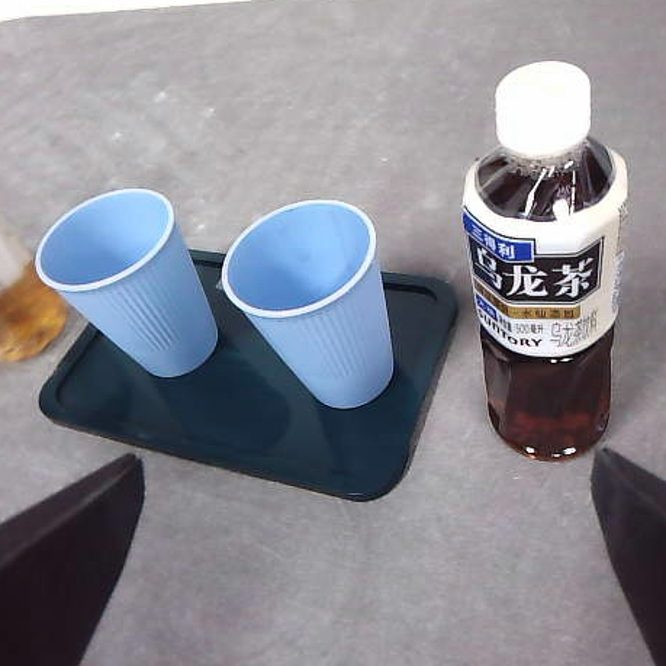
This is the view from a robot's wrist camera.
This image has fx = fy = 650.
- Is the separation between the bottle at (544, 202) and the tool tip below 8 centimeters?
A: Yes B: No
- B
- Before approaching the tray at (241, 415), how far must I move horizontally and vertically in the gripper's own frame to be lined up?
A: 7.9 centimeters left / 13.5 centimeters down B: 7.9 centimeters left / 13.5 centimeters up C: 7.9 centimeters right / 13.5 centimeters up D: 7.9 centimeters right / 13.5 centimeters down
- A
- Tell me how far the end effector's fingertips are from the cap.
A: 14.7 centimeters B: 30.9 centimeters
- A
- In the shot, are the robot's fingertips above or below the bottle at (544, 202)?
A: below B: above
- A
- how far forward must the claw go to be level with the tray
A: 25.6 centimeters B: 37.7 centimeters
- A
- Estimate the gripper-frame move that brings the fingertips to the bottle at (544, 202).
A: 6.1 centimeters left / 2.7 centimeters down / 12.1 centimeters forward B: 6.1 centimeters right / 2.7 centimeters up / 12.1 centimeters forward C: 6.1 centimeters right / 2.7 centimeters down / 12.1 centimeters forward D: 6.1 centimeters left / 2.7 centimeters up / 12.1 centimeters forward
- B
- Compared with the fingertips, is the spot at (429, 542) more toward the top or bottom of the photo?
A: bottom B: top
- A
